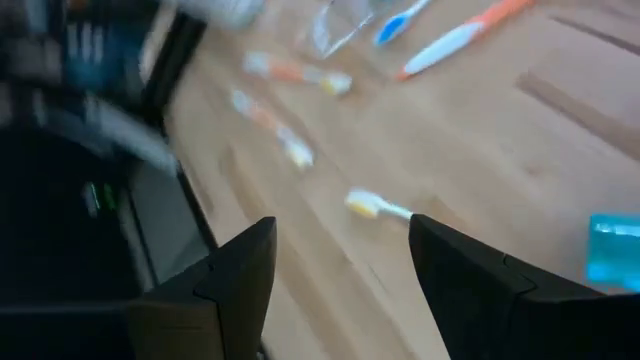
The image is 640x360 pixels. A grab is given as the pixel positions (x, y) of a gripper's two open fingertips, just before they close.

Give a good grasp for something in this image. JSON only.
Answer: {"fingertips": [[347, 182], [396, 232]]}

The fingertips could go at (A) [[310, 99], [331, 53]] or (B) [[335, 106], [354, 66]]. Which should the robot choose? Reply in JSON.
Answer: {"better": "B", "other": "slips"}

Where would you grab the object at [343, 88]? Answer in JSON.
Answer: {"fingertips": [[333, 111], [356, 62]]}

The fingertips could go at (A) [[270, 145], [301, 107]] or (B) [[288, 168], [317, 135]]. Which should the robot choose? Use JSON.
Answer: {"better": "B", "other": "misses"}

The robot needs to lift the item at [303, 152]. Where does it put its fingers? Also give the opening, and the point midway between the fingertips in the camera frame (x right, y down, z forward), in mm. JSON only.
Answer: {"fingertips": [[293, 167], [312, 137]], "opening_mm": 36, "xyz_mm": [-15, -23, 321]}

